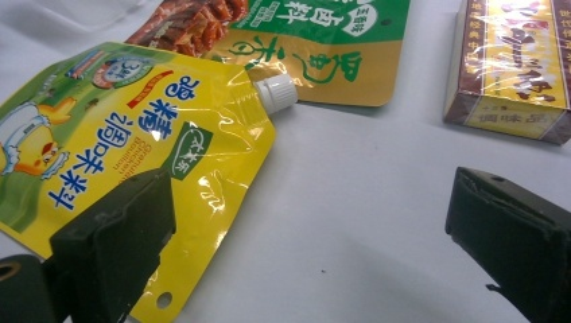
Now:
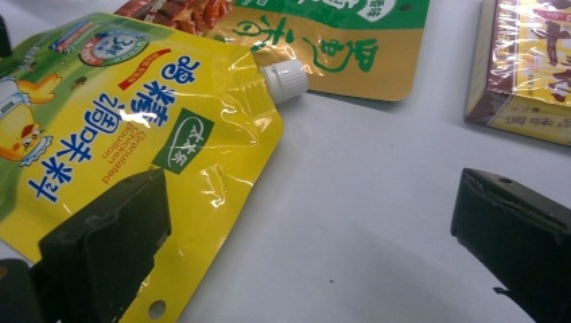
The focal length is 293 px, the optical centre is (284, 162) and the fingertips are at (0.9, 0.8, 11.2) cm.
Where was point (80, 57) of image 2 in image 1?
[92, 81]
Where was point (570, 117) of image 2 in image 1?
[535, 113]
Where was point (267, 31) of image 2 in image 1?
[260, 50]
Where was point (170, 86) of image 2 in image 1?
[173, 103]
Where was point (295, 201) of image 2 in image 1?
[288, 201]
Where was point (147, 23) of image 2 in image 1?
[151, 49]
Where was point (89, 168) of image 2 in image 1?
[102, 179]
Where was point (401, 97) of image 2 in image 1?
[383, 102]
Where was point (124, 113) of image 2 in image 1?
[133, 128]
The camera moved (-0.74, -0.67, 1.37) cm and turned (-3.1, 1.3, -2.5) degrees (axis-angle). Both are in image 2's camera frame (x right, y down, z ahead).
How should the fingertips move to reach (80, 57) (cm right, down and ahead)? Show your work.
In image 1: (92, 81)
Lens distortion: small
Corrected for the turn = (92, 81) rotated by (3.1, -1.3, 2.5) degrees = (83, 53)
Parallax in y = 53 - 57 = -4 px, too small to triangulate
Estimated depth ≈ 17.4 cm
Right of the camera ≈ -12.3 cm
Down from the camera ≈ -6.3 cm
From the fingertips = (right, down, depth) - fingertips = (-12.3, -6.3, 17.4) - (0.9, 0.8, 11.2) = (-13.2, -7.1, 6.2) cm
Between the fingers? no
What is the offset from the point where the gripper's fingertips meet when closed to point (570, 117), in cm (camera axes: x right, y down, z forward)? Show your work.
In image 1: (535, 113)
Lens distortion: small
Corrected for the turn = (535, 113) rotated by (3.1, -1.3, 2.5) degrees = (528, 108)
Parallax in x = 528 - 570 = -42 px
Pixels from centre = 528 - 284 = 244 px
Depth = (focal length · move right - pixels from centre · move ahead) / parallax = (293 · (-0.74) - 244 · 1.37) / (-42) = (-216.82 - 334.28) / (-42) = -551.1 / (-42) = 13.1 cm
Right of the camera = (x - centre x) · depth / focal length = (570 - 284) · 13.1 / 293 = 12.8 cm
Down from the camera = (y - centre y) · depth / focal length = (117 - 162) · 13.1 / 293 = -2.0 cm
From the fingertips = (right, down, depth) - fingertips = (12.8, -2.0, 13.1) - (0.9, 0.8, 11.2) = (11.9, -2.8, 1.9) cm
Between the fingers? no
